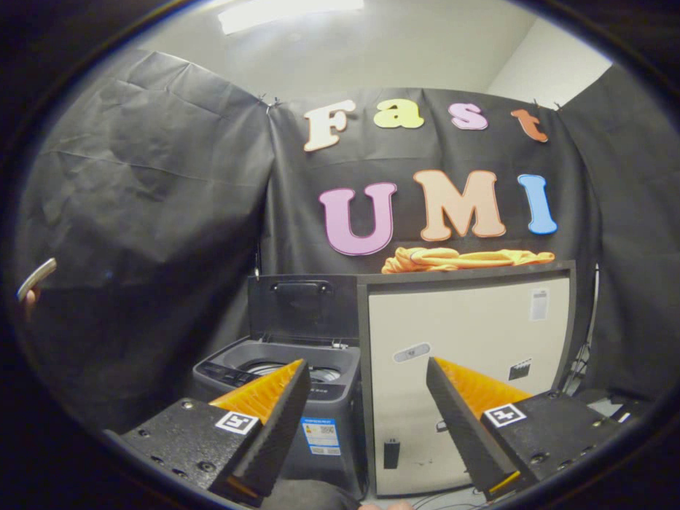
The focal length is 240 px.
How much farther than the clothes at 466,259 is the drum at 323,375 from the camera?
236 mm.
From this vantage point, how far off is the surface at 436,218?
781 mm.
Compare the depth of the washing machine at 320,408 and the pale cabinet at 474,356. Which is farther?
The washing machine.
